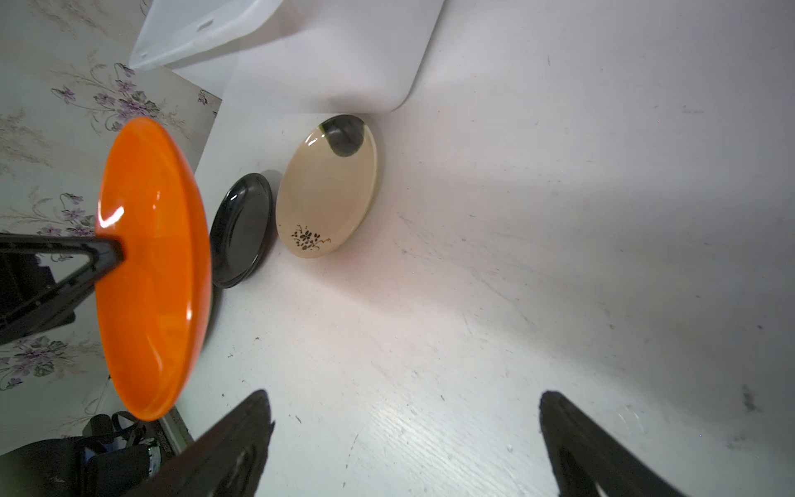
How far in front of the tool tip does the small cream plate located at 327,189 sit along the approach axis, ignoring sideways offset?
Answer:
24.8 cm
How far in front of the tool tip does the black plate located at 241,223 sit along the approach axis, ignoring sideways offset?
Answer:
31.0 cm
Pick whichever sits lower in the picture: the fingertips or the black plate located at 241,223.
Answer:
The fingertips
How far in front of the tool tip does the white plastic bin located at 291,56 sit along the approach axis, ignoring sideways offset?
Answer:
21.0 cm
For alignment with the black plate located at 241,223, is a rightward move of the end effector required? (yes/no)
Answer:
No
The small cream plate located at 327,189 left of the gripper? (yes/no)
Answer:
Yes
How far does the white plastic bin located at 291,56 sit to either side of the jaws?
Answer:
8.9 cm to the left
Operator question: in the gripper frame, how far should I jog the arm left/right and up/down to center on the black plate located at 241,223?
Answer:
22.7 cm to the left, 6.4 cm down
